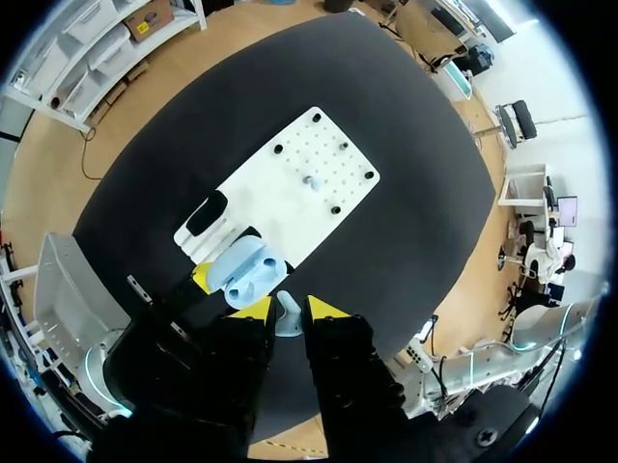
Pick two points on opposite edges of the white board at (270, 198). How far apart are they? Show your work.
Physical size ≈ 15.8 cm
Edges: (240, 167), (317, 247)
Size in the image = √((317 - 240)² + (247 - 167)²) = 111 px
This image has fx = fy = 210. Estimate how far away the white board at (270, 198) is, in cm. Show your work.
Depth = focal length × physical size / size in the image = 210 × 15.8 / 111 = 29.9 cm
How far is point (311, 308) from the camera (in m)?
0.093
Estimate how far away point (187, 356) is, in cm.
13.7
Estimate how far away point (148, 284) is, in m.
0.256
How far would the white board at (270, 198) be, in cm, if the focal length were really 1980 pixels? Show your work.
Depth = focal length × physical size / size in the image = 1980 × 15.8 / 111 = 281.8 cm
